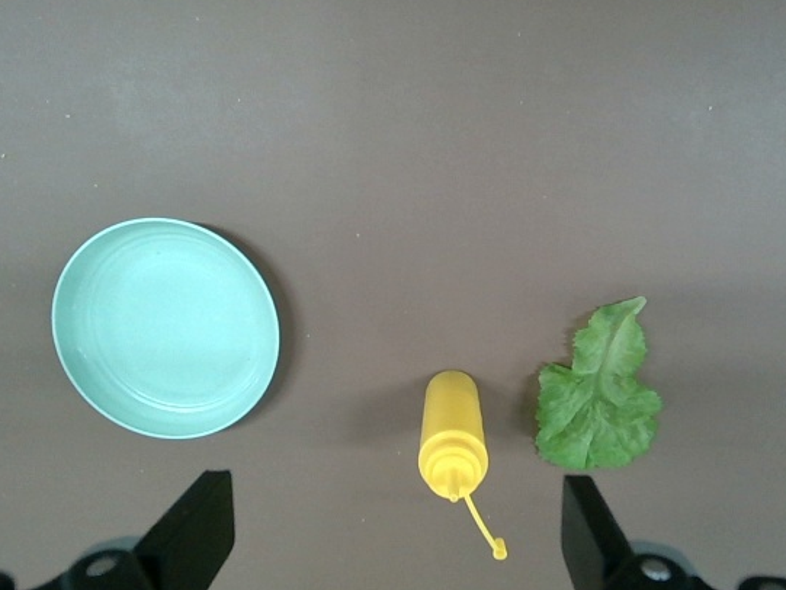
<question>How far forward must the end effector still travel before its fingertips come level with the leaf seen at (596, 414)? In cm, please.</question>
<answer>About 33.1 cm, forward only.</answer>
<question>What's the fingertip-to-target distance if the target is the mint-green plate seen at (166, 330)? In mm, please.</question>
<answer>Estimated at 415 mm.</answer>
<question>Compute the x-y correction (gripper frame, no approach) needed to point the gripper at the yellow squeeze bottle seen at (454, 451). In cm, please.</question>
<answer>To line the gripper up with the yellow squeeze bottle seen at (454, 451) in its own frame, it should move 2.2 cm to the right and 7.5 cm down.</answer>
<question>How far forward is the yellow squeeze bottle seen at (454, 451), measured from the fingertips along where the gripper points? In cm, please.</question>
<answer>20.0 cm along the approach axis.</answer>
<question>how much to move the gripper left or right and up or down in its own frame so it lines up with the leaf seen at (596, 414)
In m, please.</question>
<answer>The in-plane displacement from the gripper axis to the leaf seen at (596, 414) amounts to 0.155 m to the right and 0.098 m down.</answer>
